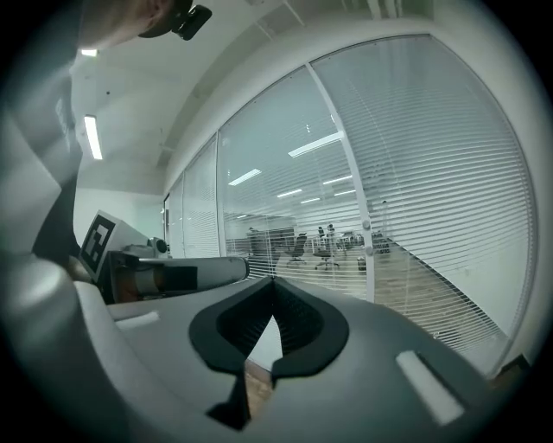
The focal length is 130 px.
* **the spot at 323,204 depth (inches):** 22
* **the spot at 363,141 depth (inches):** 17
* **the spot at 367,231 depth (inches):** 17
* **the spot at 230,201 depth (inches):** 38
* **the spot at 365,148 depth (inches):** 17
* **the spot at 182,179 depth (inches):** 67
* **sensor-to-spot at 274,109 distance (inches):** 28
